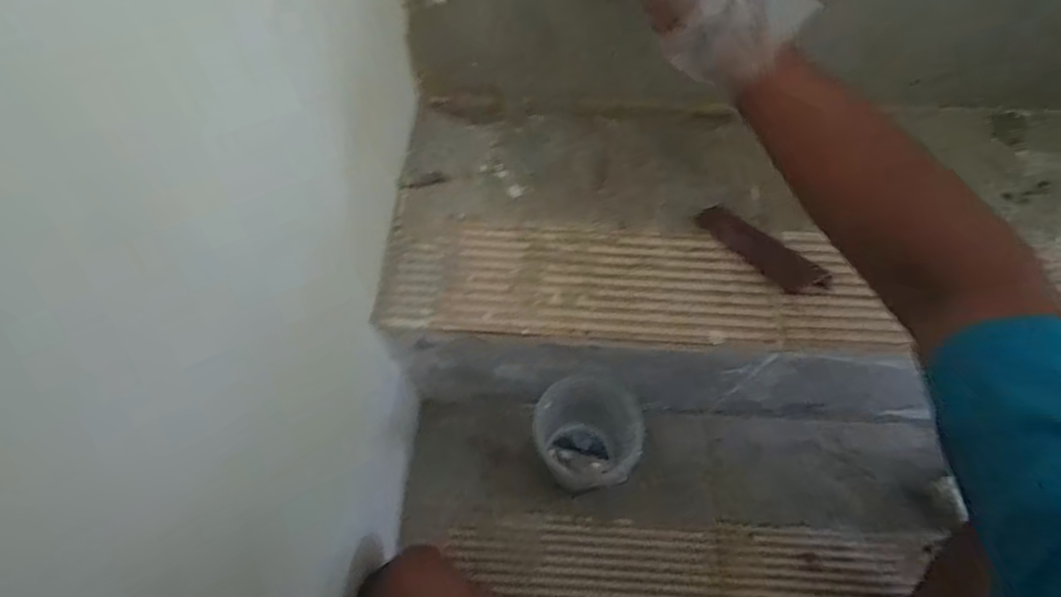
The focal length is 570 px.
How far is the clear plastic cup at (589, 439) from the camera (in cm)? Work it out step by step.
Endpoints: (589, 372), (589, 490)
Actual size ~ 11.3 cm
Size in the image = 490 - 372 = 118 px
Depth = focal length * actual size / size in the image = 570 * 11.3 / 118 = 54.6 cm
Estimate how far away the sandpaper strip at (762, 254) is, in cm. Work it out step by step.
Endpoints: (700, 211), (824, 288)
Actual size ~ 12.1 cm
Size in the image = sqrt((824 - 700)**2 + (288 - 211)**2) = 146 px
Depth = focal length * actual size / size in the image = 570 * 12.1 / 146 = 47.2 cm
